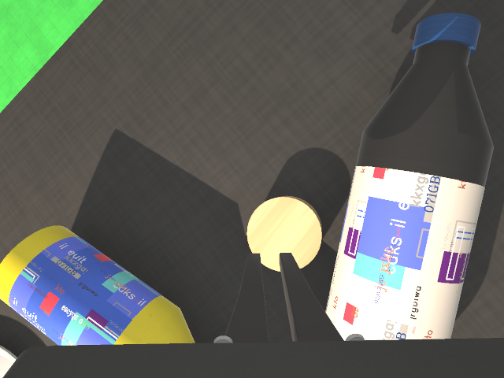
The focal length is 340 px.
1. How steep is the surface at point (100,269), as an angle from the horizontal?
Around 75°.
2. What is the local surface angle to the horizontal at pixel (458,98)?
Around 30°.
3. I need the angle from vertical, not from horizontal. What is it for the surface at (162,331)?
Around 27°.
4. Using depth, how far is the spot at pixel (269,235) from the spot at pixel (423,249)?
Around 8.9 centimetres.
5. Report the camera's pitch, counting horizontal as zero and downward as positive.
Around 78°.
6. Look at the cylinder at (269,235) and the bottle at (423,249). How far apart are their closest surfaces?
Around 1.1 centimetres.
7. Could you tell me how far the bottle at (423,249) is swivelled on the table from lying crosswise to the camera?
Around 79°.
